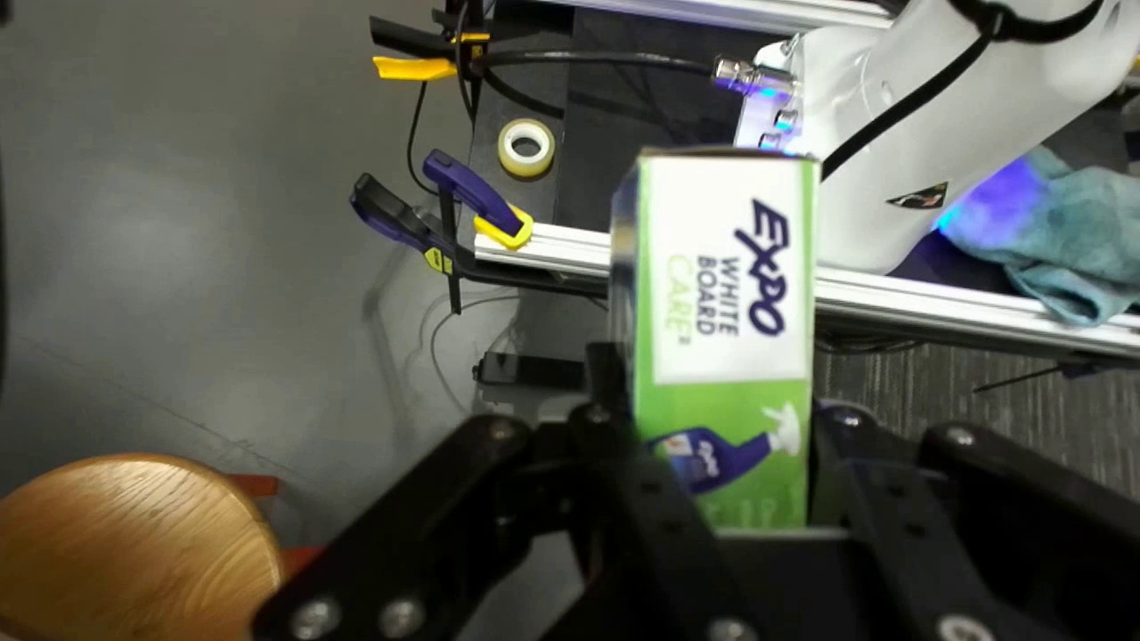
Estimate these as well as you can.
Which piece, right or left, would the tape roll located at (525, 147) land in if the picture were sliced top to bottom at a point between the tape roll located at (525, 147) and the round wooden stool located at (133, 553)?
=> Right
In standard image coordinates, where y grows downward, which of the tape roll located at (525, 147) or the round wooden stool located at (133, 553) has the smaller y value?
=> The tape roll
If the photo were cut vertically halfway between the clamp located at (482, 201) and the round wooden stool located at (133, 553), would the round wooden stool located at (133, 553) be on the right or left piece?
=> Left
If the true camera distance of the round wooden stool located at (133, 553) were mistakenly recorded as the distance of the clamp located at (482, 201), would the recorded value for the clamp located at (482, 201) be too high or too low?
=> Too high
